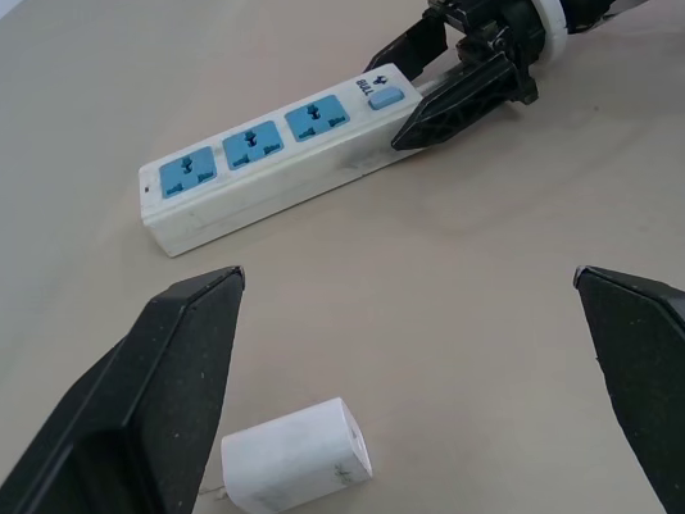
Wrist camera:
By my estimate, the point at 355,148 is twenty-nine centimetres from the camera.
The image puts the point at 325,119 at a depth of twenty-nine centimetres.
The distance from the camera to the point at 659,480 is eight centimetres.
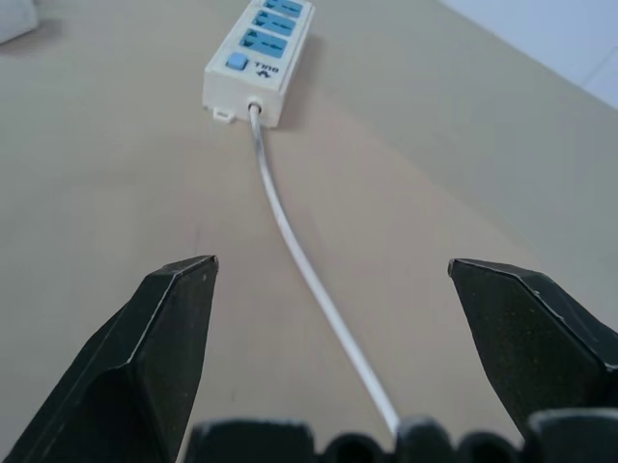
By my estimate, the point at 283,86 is twenty-eight centimetres from the camera.
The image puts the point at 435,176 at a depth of thirty-two centimetres.
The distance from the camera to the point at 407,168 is thirty-two centimetres.
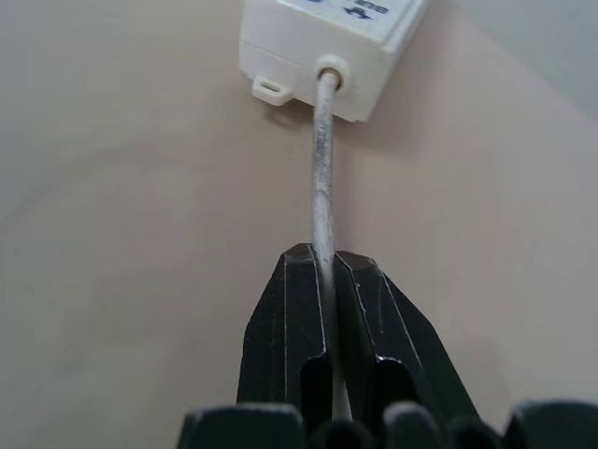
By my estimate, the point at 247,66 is thirteen centimetres from the camera.
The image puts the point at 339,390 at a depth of seven centimetres.
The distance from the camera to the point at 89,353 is ten centimetres.
